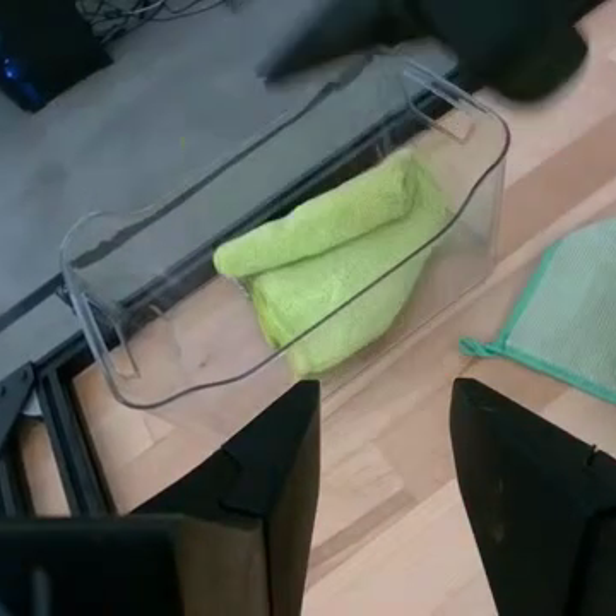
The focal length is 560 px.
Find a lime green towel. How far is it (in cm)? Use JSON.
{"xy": [308, 259], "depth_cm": 38.5}
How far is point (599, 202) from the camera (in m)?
0.376
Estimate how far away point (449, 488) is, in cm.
31.0
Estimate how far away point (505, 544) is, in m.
0.078
